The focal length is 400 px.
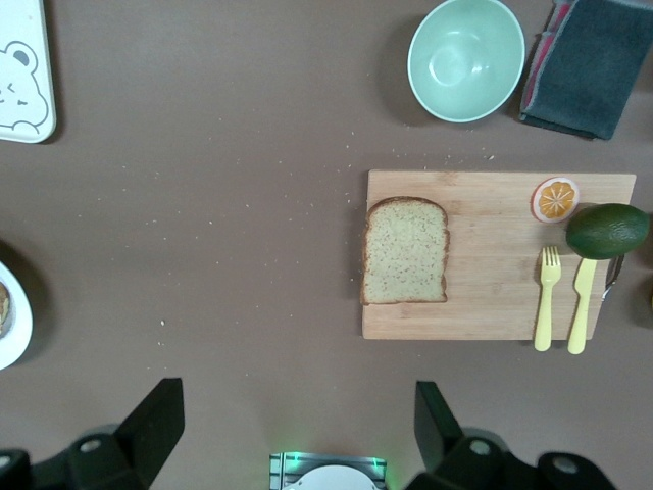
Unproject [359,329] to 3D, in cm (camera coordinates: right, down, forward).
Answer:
(4.4, 12.0, 57.3)

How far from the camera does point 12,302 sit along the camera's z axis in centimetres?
53.8

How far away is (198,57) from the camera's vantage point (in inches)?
17.82

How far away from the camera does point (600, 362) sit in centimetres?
58.6

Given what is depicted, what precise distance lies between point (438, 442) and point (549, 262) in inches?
18.43

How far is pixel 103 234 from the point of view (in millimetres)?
527

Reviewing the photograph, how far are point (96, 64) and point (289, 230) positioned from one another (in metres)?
0.298

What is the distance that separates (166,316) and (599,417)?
0.686 m

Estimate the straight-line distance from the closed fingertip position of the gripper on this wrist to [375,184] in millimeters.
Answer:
358

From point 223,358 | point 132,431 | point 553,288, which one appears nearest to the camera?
point 132,431

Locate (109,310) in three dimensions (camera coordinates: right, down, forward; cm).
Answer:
(-31.7, 9.3, 56.6)

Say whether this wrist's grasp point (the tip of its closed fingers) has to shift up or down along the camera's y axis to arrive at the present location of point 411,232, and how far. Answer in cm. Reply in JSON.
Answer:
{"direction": "up", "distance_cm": 7.8}

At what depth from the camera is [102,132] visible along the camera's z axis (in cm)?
48.2

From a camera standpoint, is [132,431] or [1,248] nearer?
[132,431]

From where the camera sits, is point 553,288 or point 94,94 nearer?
point 94,94

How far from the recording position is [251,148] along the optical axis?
1.598ft

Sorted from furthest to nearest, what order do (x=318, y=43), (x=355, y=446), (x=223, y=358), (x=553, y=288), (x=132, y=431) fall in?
(x=355, y=446) > (x=223, y=358) > (x=553, y=288) > (x=318, y=43) > (x=132, y=431)

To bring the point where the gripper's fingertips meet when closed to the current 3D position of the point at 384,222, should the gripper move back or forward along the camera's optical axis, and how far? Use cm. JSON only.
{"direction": "forward", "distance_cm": 32.2}

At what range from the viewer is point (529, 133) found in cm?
47.7

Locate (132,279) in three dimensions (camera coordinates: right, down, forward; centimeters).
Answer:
(-27.5, 4.5, 54.9)

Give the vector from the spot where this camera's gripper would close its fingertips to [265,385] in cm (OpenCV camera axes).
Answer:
(-8.7, 15.4, 44.4)

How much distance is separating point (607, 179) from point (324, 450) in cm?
57.3

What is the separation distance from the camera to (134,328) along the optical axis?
1.889 ft

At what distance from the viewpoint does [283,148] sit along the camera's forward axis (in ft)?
1.597

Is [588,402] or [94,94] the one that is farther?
[588,402]

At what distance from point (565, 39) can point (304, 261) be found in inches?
15.68

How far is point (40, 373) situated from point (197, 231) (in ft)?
1.168
